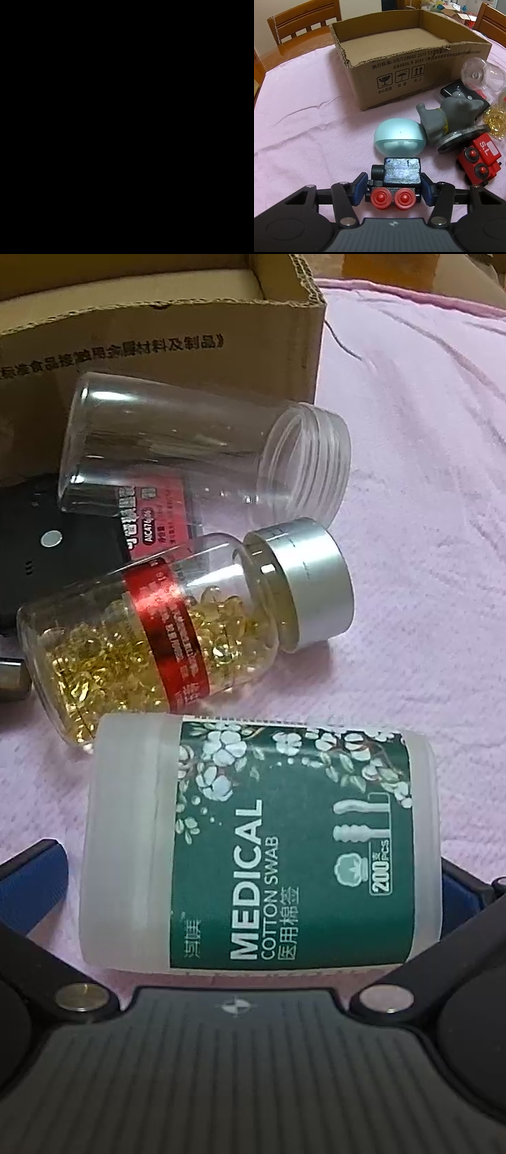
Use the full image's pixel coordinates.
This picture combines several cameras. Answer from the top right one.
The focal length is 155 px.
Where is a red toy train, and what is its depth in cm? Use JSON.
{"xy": [480, 163], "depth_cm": 14.1}
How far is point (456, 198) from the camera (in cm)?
9.4
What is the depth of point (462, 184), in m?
0.158
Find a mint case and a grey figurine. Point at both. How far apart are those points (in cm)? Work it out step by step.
Mint case: pixel (399, 138), depth: about 16.2 cm
Grey figurine: pixel (448, 115), depth: about 15.7 cm
Offset in the image plane: about 5.9 cm
Depth offset = 16.2 - 15.7 = 0.5 cm
Distance = sqrt(offset in the image plane^2 + depth offset^2) = sqrt(5.9^2 + 0.5^2) = 5.9 cm
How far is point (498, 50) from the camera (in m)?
0.330
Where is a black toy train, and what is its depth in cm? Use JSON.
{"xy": [395, 177], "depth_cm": 13.0}
